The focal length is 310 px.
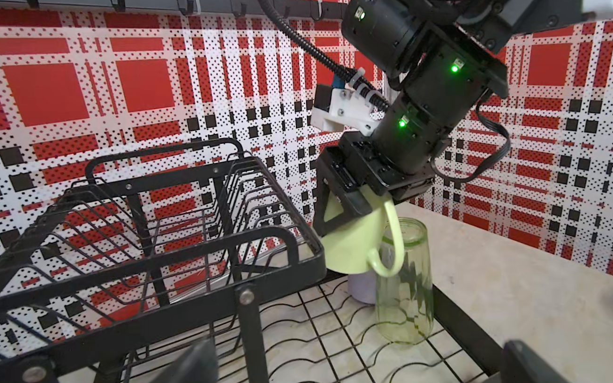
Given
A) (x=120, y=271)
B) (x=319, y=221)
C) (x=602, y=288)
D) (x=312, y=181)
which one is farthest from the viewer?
(x=312, y=181)

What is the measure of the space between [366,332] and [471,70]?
365 millimetres

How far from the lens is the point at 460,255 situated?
594mm

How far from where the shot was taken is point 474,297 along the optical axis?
1.611 ft

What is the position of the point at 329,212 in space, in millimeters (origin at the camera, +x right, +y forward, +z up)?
(25, 320, -19)

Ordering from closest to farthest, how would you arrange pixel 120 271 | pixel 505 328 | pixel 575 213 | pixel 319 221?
pixel 120 271 < pixel 319 221 < pixel 505 328 < pixel 575 213

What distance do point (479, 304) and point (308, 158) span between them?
460 millimetres

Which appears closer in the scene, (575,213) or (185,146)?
(185,146)

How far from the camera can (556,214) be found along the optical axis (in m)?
0.585

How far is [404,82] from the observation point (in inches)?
10.18

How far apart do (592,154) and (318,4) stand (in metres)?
0.583

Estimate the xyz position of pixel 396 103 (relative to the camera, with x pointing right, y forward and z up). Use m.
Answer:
(0.080, 0.266, 0.072)

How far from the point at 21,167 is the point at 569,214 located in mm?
906

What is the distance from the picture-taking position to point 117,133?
0.531 meters

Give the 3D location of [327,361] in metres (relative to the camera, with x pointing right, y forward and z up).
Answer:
(0.031, 0.423, -0.208)

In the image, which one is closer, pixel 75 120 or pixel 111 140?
pixel 75 120

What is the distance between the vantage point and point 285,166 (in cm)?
73.1

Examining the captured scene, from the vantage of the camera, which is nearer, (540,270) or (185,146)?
(185,146)

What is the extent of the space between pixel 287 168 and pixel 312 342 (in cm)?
37.9

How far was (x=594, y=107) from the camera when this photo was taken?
48.6 centimetres

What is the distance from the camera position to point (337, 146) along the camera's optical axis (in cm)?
29.7

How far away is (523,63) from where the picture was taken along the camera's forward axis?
1.835 feet

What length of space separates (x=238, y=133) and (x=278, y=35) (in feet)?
0.641
